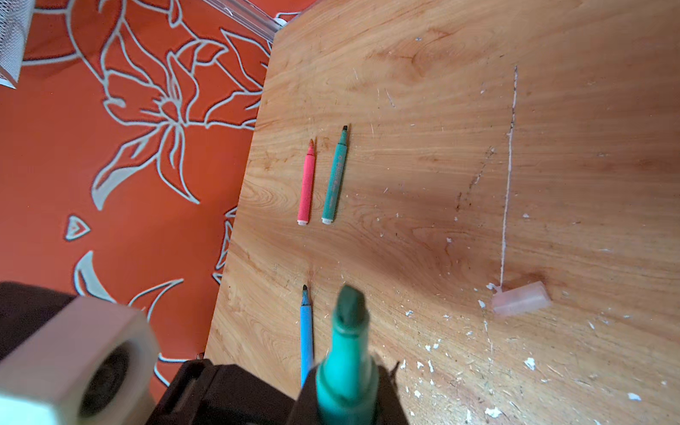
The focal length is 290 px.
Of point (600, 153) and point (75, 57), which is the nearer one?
point (600, 153)

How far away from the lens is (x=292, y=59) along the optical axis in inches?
22.17

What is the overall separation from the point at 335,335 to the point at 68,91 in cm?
66.8

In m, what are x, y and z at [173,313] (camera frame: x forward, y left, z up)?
(0.641, 0.365, -0.209)

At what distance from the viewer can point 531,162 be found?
214 mm

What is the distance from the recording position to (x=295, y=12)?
0.607 meters

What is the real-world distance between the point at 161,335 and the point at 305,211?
467 mm

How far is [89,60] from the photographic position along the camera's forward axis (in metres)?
0.513

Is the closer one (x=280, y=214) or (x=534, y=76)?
(x=534, y=76)

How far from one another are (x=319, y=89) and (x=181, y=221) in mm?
403

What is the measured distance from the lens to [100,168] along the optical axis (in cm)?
53.9

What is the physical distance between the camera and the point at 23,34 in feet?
1.302

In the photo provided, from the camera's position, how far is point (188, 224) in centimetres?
63.9

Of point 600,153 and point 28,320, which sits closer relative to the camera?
point 28,320

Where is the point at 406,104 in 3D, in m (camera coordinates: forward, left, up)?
(0.320, -0.074, 0.112)

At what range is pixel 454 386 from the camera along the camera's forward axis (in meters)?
0.228

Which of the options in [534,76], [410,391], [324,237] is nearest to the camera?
[534,76]

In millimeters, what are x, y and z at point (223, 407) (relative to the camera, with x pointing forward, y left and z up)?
(137, 55, -86)

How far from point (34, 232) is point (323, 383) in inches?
26.11

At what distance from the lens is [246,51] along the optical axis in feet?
2.199

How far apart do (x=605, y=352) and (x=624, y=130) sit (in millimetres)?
128

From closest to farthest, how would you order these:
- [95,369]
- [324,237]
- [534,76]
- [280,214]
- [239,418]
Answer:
[95,369] → [239,418] → [534,76] → [324,237] → [280,214]

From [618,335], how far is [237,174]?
2.236 feet
